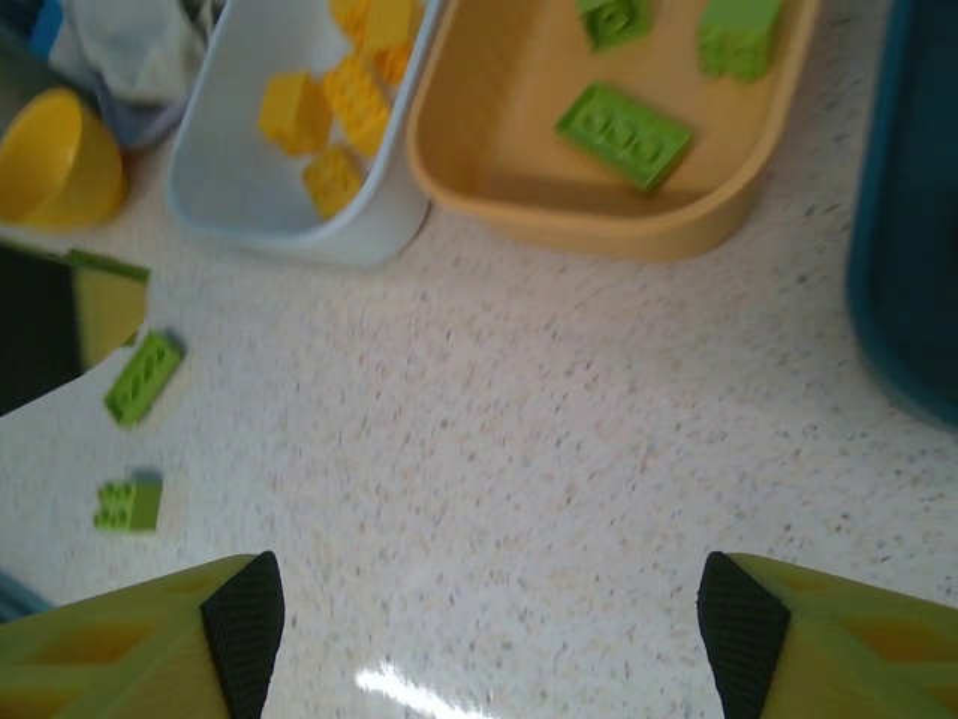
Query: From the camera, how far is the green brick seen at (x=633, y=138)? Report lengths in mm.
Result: 287 millimetres
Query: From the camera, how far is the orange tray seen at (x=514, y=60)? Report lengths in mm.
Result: 330 millimetres
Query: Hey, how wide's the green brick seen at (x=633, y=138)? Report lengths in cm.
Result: 3.4 centimetres
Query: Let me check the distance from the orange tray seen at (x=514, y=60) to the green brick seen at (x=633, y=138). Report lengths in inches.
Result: 3.7 inches
